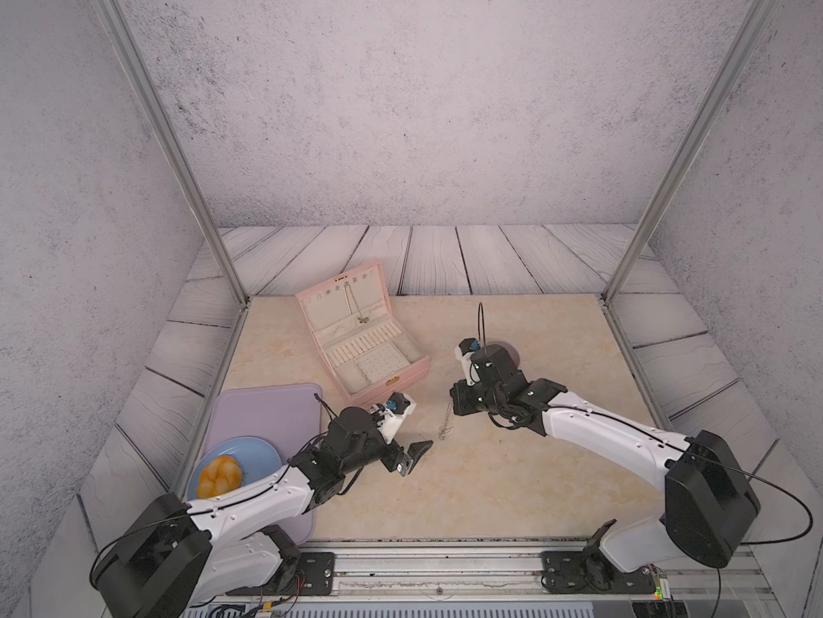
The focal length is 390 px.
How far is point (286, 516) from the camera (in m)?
0.57
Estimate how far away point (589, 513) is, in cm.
81.9
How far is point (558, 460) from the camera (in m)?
0.90
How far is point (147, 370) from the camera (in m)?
0.82
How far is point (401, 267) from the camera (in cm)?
118.4
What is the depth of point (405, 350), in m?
1.05
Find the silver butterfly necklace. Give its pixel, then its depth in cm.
(347, 286), 97.8 cm
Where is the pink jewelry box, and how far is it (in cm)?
(364, 350), 101.8 cm
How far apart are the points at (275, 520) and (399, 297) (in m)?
0.82
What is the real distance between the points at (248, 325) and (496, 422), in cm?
80.6
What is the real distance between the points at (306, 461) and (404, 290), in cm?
72.6
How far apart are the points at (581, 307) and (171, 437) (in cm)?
118.6
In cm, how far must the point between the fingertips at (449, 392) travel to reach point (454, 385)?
10.8
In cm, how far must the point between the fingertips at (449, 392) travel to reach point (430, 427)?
13.8
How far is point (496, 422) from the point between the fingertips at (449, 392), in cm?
14.7
